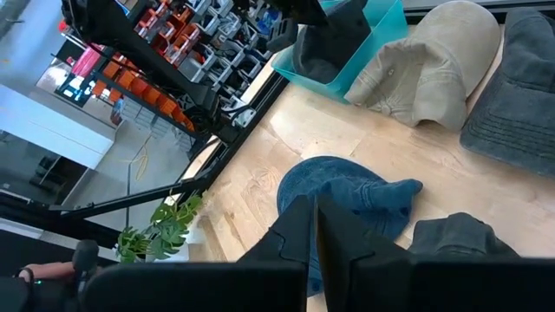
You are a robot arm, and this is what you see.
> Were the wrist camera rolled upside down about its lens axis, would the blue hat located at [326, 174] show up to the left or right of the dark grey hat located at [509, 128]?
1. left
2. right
2
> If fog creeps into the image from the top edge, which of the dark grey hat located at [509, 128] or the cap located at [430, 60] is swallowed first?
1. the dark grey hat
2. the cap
2
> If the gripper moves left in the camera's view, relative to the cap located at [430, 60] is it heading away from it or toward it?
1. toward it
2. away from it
2
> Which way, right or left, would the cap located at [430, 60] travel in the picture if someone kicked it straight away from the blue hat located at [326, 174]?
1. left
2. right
2
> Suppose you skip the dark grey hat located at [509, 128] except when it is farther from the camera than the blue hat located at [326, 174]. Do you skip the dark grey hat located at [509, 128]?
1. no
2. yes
2
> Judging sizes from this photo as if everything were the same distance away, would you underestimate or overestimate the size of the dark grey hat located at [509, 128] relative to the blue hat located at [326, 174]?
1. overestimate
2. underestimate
1
